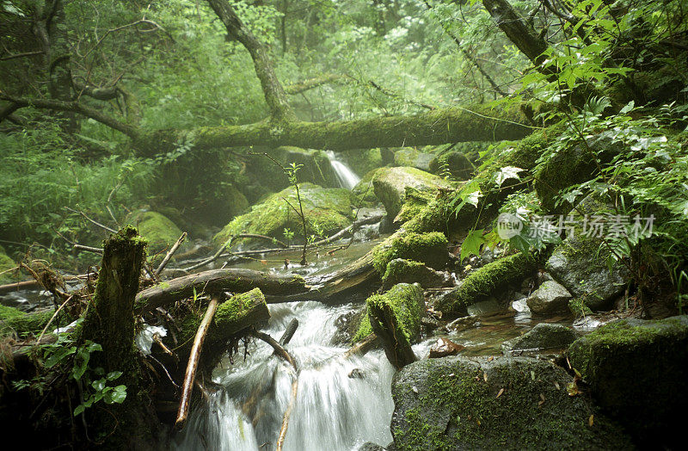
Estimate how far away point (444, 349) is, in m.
2.773
